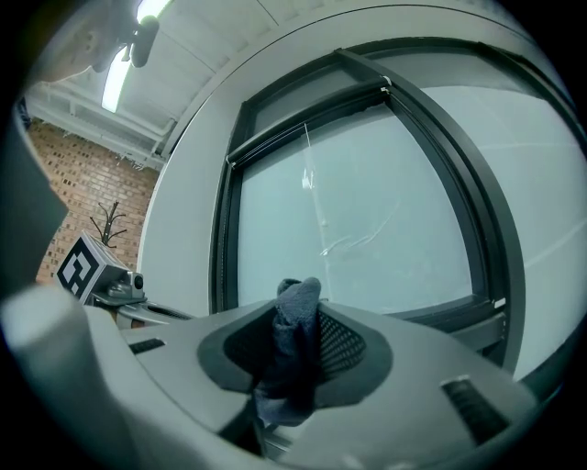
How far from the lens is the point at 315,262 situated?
40.8 centimetres

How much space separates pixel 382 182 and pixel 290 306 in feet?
1.385

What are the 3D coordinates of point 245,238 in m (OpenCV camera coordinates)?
(-0.217, 0.023, 0.594)

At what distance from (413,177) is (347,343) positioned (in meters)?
0.452

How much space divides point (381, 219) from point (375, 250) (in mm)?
84

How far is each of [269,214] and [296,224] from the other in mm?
143

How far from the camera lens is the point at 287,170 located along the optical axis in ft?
1.836

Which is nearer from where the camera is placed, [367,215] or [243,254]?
[367,215]

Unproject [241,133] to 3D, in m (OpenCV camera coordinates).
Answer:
(-0.404, -0.766, 0.893)

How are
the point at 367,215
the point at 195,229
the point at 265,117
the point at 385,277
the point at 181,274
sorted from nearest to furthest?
the point at 385,277, the point at 367,215, the point at 181,274, the point at 195,229, the point at 265,117

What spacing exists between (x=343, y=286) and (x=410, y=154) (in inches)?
17.66

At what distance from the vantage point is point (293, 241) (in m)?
0.463

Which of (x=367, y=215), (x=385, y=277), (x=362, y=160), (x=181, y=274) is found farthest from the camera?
(x=181, y=274)

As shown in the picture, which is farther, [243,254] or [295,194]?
[243,254]

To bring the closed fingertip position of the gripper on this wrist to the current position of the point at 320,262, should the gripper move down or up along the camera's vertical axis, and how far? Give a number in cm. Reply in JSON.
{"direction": "down", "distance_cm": 3.5}

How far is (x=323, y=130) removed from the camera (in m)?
0.512

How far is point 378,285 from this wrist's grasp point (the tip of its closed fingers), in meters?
0.307

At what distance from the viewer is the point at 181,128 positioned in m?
0.506

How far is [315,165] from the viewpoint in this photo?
492mm

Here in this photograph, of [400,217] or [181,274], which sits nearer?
[400,217]

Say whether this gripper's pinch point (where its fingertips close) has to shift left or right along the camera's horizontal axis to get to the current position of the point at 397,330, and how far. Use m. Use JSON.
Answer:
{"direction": "right", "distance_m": 0.057}

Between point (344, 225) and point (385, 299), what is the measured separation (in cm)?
22.8

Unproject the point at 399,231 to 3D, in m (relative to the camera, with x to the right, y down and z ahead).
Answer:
(0.271, -0.003, 0.307)

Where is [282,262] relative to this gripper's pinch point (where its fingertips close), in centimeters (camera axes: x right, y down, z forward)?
(-3.5, 5.0, 36.1)

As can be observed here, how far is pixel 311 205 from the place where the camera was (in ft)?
1.513

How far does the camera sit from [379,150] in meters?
0.374

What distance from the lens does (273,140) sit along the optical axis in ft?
1.835
